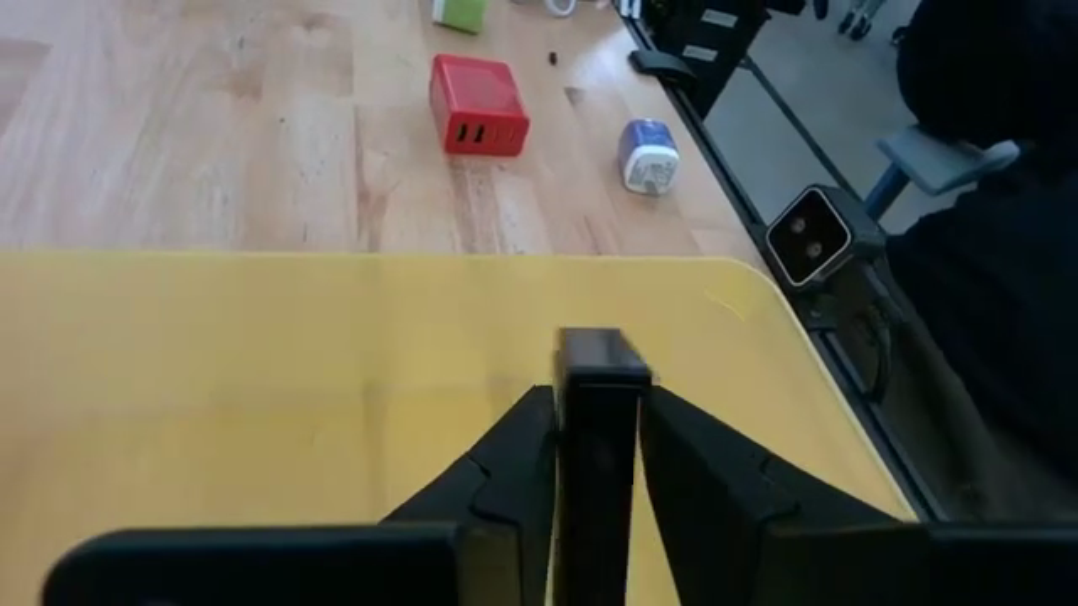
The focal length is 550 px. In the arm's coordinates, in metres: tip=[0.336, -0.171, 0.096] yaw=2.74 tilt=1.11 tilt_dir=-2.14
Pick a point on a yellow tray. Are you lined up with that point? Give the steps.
Yellow tray: pixel (253, 371)
Where the gripper would land if lowered vertically: (593, 404)
Gap right in the image ≈ -0.083 m
Gap up in the image ≈ 0.043 m
Image right, in the arm's axes = (cos(yaw), sin(yaw)) = (cos(2.74), sin(2.74)) = (-0.920, 0.391)
Image up, in the arm's axes = (-sin(yaw), cos(yaw)) = (-0.391, -0.920)
Move = gap right × image right + gap up × image up = -0.083 × (-0.920, 0.391) + 0.043 × (-0.391, -0.920) = (0.060, -0.072) m
New position = tip + move = (0.336, -0.171) + (0.060, -0.072) = (0.396, -0.243) m
Distance to move = √(0.060² + (-0.072)²) = 0.094 m
Lined up (within 0.02 m)? 0.094 ≥ 0.02, so no
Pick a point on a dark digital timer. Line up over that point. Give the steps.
Dark digital timer: pixel (600, 404)
Where the gripper would land if lowered vertically: (593, 404)
Gap right in the image ≈ -0.004 m
Gap up in the image ≈ -0.008 m
Image right, in the arm's axes = (cos(yaw), sin(yaw)) = (cos(2.74), sin(2.74)) = (-0.920, 0.391)
Image up, in the arm's axes = (-sin(yaw), cos(yaw)) = (-0.391, -0.920)
Move = gap right × image right + gap up × image up = -0.004 × (-0.920, 0.391) + (-0.008) × (-0.391, -0.920) = (0.007, 0.006) m
New position = tip + move = (0.336, -0.171) + (0.007, 0.006) = (0.343, -0.165) m
Distance to move = √(0.007² + 0.006²) = 0.009 m
Already lined up (within 0.02 m)? 0.009 < 0.02, so yes
